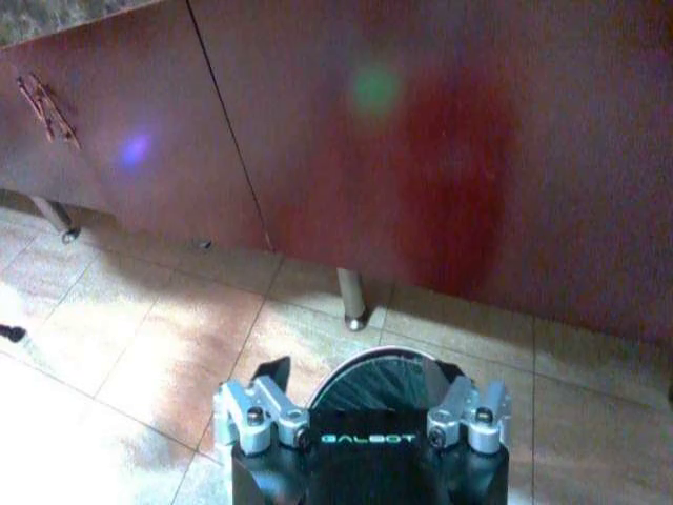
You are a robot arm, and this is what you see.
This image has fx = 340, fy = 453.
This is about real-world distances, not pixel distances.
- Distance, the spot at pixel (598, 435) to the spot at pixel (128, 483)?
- I'd say 0.873 m.
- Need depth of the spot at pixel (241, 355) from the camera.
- Maybe 0.796 m.
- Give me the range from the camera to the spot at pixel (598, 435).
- Approximately 0.567 m.
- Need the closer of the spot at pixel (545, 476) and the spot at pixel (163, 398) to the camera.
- The spot at pixel (545, 476) is in front.
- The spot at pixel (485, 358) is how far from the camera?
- The camera is 0.668 m from the spot at pixel (485, 358).
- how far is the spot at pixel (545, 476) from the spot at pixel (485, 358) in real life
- Roughly 0.175 m in a straight line.
